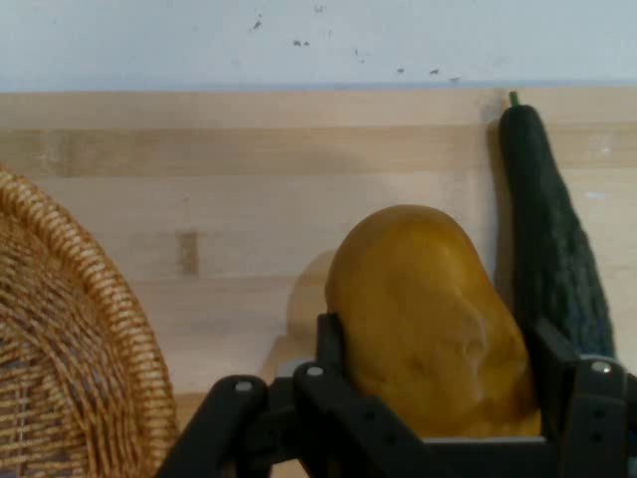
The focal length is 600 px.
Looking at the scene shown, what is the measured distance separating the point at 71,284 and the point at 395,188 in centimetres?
14.5

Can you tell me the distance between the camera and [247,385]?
13.0 cm

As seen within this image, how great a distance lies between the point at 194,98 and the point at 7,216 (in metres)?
0.112

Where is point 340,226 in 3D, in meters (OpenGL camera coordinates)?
(0.010, 0.005, -0.272)

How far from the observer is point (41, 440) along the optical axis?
0.753ft

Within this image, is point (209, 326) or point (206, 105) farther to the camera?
point (206, 105)

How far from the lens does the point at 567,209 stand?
10.10 inches

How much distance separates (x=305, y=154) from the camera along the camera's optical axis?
11.13 inches

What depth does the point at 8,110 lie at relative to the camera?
0.278 meters

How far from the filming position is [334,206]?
0.275 metres

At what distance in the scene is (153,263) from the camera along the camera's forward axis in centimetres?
26.2

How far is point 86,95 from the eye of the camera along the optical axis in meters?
0.283

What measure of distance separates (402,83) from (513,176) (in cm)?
7.8

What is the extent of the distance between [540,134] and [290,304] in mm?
137

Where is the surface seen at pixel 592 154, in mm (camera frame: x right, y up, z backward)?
(132, 40, -292)

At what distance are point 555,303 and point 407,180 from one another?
0.086 meters

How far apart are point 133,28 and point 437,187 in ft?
0.563

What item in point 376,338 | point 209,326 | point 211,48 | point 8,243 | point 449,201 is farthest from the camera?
point 211,48

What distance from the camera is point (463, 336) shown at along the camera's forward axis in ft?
0.508

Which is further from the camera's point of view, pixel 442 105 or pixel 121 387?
pixel 442 105

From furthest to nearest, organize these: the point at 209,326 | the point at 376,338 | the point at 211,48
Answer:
the point at 211,48 → the point at 209,326 → the point at 376,338

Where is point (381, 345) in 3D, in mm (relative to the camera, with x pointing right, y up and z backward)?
(17, -29, -163)

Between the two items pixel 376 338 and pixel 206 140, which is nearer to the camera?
pixel 376 338
